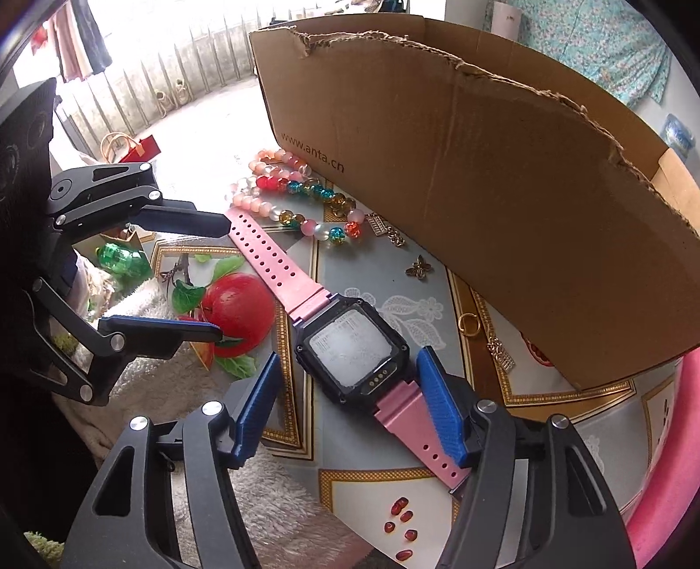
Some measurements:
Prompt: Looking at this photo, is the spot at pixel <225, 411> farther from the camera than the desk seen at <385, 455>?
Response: No

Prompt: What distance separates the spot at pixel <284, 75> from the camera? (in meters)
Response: 0.128 m

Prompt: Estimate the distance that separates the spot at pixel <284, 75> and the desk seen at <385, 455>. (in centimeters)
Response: 22.1 cm

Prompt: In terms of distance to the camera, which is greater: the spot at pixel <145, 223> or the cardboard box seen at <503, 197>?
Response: The spot at pixel <145, 223>

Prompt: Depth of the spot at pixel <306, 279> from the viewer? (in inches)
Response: 5.4 in

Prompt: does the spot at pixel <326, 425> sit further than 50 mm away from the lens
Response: Yes

